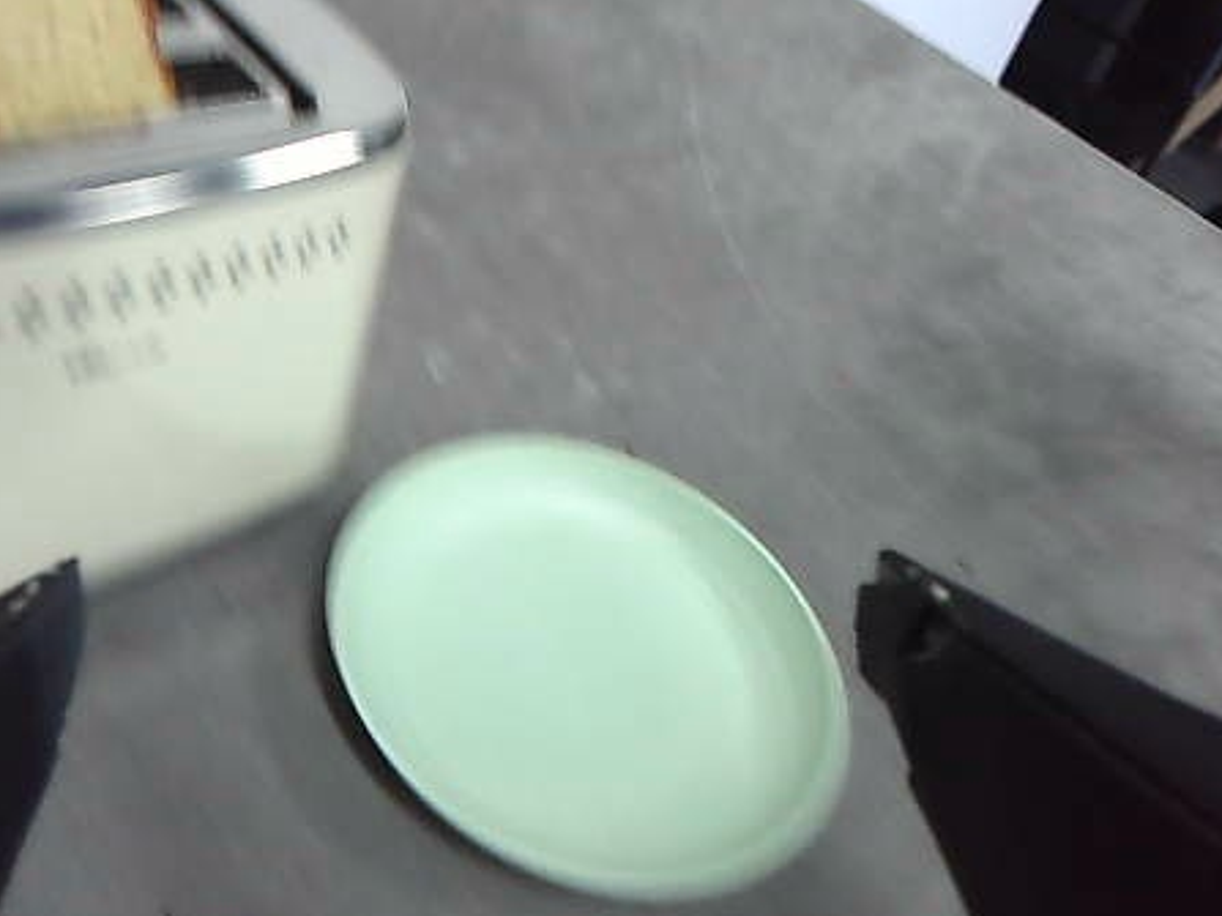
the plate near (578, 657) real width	0.21 metres
